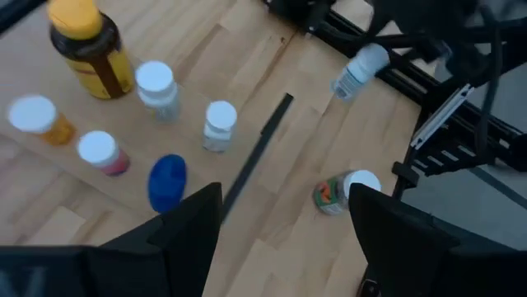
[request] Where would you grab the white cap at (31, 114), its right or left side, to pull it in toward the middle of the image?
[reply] Right.
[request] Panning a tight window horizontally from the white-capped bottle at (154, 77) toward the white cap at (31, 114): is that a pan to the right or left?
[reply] Left.
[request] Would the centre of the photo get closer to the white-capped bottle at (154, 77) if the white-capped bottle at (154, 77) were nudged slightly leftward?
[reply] No.
